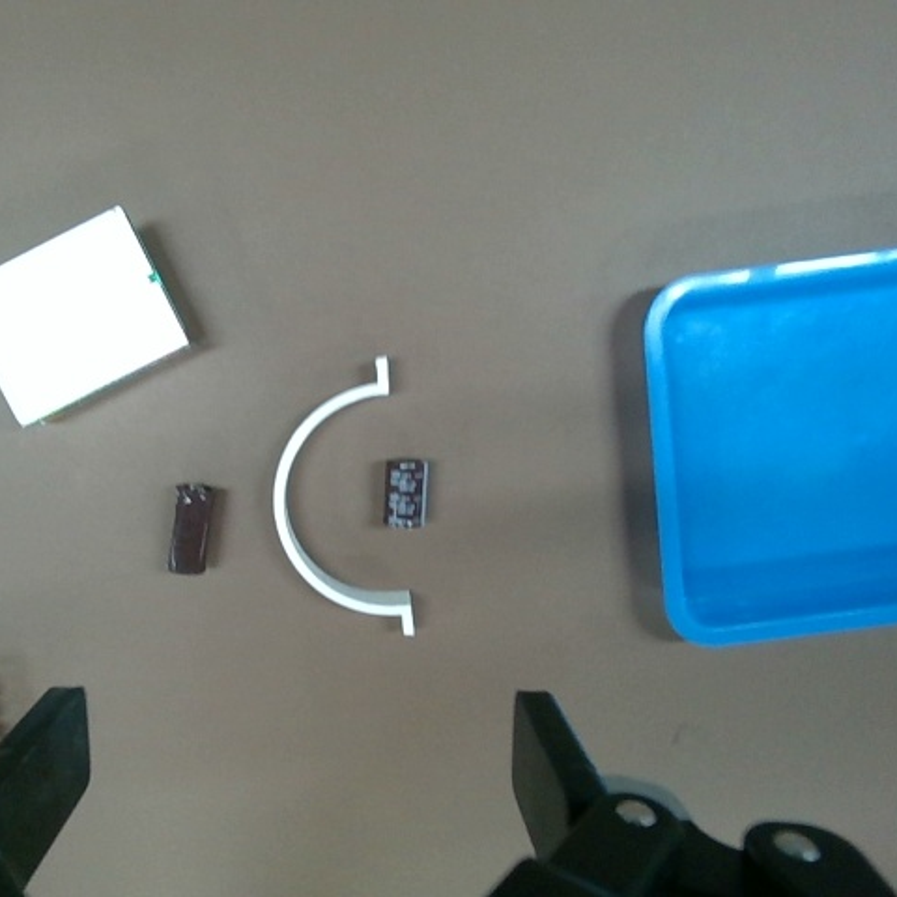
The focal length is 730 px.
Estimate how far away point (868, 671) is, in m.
0.554
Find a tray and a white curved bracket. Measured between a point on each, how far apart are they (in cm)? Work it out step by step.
Tray: at (795, 372), depth: about 52.4 cm
White curved bracket: at (359, 598), depth: about 52.7 cm
Difference in the image plane: about 35.8 cm
Depth difference = 52.7 - 52.4 = 0.3 cm
Straight-line distance = sqrt(difference in the image plane^2 + depth difference^2) = sqrt(35.8^2 + 0.3^2) = 35.8 cm
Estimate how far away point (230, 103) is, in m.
0.505
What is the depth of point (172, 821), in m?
0.567
